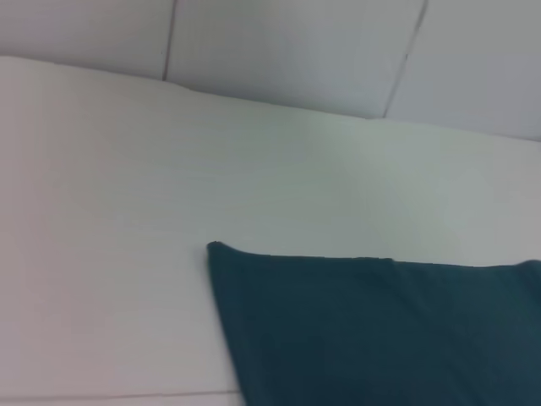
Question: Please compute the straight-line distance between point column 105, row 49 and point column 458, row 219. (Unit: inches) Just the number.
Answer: 21.5

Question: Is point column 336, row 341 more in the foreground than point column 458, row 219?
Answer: yes

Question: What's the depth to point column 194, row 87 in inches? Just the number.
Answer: 32.5

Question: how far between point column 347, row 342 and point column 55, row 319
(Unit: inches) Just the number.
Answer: 8.2

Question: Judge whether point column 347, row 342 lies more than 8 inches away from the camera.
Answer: yes

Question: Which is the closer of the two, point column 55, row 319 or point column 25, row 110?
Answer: point column 55, row 319

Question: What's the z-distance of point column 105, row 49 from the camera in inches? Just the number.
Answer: 29.9

